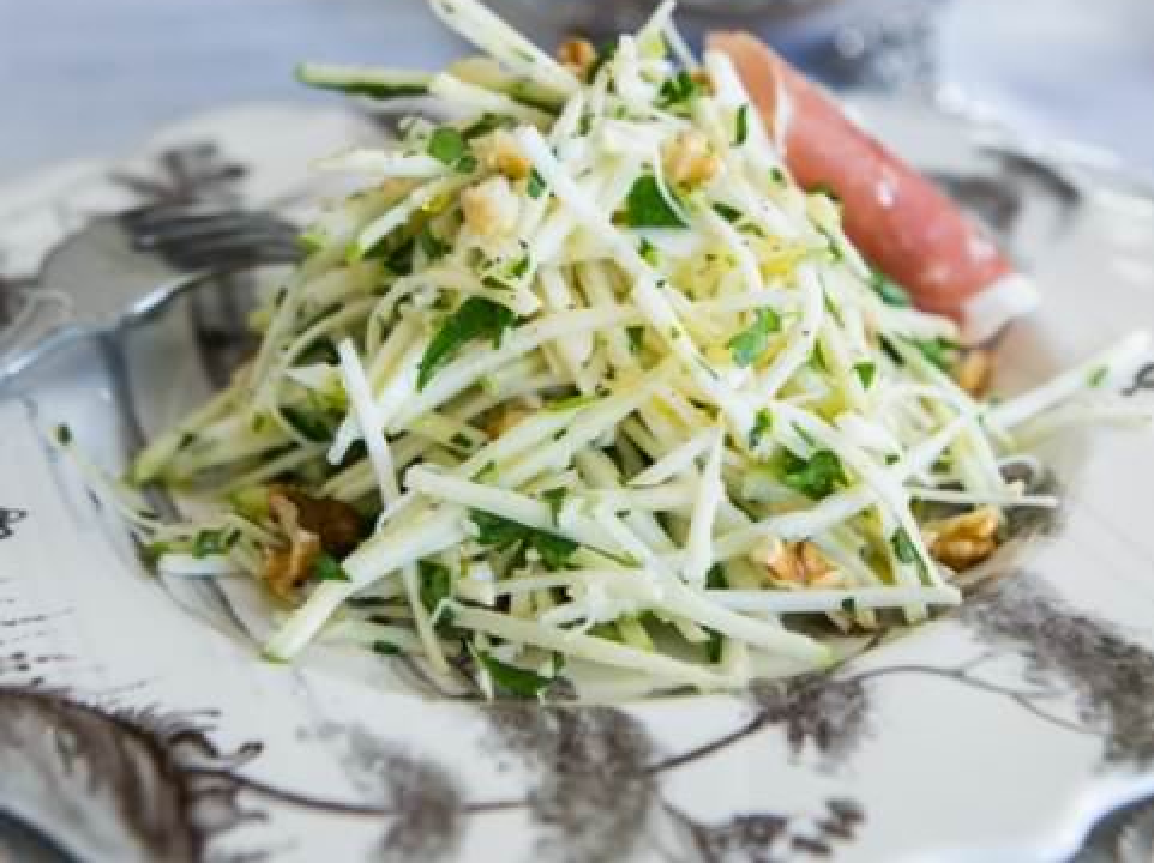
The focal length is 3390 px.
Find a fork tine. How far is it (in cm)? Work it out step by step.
Location: (202, 226)
Opposite edges: (130, 231), (289, 224)
Apparent size = √((289 − 130)² + (231 − 224)²) = 159 px
Actual size ≈ 2.8 cm
Depth = focal length × actual size / apparent size = 3390 × 2.8 / 159 = 59.7 cm
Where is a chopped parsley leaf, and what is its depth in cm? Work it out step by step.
Location: (464, 332)
Opposite edges: (418, 367), (502, 305)
Apparent size = √((502 − 418)² + (367 − 305)²) = 104 px
Actual size ≈ 1.6 cm
Depth = focal length × actual size / apparent size = 3390 × 1.6 / 104 = 52.2 cm
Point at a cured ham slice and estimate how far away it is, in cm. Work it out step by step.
Location: (881, 197)
Opposite edges: (713, 34), (1006, 322)
Apparent size = √((1006 − 713)² + (322 − 34)²) = 411 px
Actual size ≈ 7.0 cm
Depth = focal length × actual size / apparent size = 3390 × 7.0 / 411 = 57.7 cm
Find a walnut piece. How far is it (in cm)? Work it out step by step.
Location: (305, 535)
Opposite edges: (269, 588), (332, 497)
Apparent size = √((332 − 269)² + (588 − 497)²) = 111 px
Actual size ≈ 1.7 cm
Depth = focal length × actual size / apparent size = 3390 × 1.7 / 111 = 51.9 cm
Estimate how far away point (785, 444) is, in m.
0.517
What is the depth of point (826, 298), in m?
0.538
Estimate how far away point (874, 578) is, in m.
0.514
